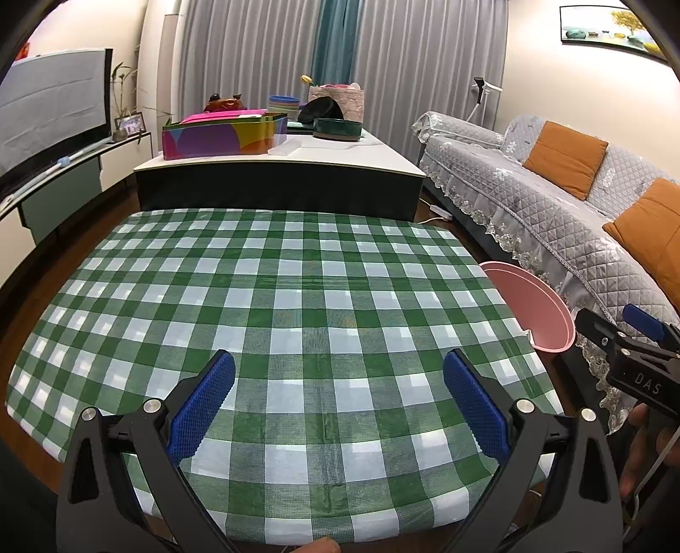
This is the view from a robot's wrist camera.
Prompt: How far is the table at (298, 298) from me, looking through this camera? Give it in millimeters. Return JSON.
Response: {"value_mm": 292}

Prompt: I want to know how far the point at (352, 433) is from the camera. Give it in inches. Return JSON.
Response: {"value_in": 7.0}

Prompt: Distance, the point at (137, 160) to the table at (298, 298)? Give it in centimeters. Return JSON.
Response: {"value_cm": 175.7}

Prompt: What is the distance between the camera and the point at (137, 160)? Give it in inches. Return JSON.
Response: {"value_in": 47.3}

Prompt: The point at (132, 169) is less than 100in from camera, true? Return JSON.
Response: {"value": true}

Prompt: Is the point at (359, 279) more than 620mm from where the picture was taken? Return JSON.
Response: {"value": false}

